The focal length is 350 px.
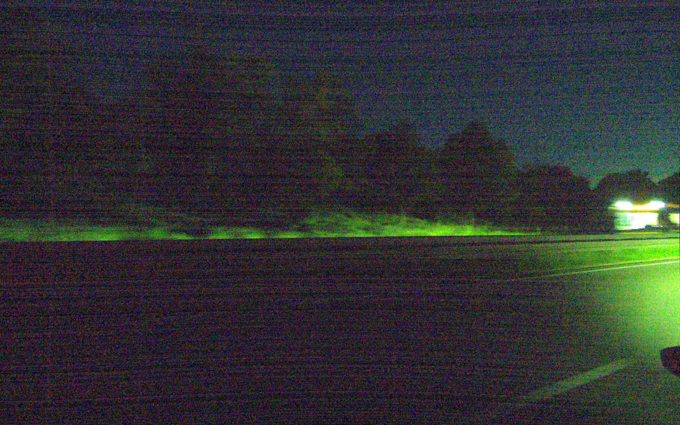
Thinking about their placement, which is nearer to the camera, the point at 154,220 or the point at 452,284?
the point at 452,284

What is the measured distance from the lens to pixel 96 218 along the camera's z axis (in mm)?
26074

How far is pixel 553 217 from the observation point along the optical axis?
75.1 meters

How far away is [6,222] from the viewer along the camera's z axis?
67.7 feet

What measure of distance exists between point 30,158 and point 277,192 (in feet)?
67.4

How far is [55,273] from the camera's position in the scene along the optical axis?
4929 millimetres

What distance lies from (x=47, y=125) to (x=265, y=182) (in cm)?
2095

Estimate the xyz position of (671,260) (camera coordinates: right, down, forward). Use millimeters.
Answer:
(12080, 1589, 12813)

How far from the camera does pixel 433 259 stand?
8.35 m

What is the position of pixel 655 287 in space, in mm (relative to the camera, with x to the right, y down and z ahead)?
(6859, 1535, 7658)

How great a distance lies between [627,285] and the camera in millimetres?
7848

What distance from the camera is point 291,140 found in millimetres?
31368

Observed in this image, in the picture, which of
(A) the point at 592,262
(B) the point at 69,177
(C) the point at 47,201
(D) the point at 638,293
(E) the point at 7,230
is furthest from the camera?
(B) the point at 69,177

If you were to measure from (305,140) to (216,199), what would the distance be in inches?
483

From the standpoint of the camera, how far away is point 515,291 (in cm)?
693

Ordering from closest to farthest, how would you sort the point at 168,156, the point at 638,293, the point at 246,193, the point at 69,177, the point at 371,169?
the point at 638,293 < the point at 69,177 < the point at 168,156 < the point at 246,193 < the point at 371,169

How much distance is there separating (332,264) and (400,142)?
35.5 m

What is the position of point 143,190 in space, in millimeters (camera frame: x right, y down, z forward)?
(-20870, -2438, 36515)

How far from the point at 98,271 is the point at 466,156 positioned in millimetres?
48560

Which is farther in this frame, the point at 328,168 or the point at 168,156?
the point at 168,156

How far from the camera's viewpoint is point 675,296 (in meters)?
6.88

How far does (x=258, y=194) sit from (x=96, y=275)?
38185mm

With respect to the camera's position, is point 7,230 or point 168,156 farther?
point 168,156
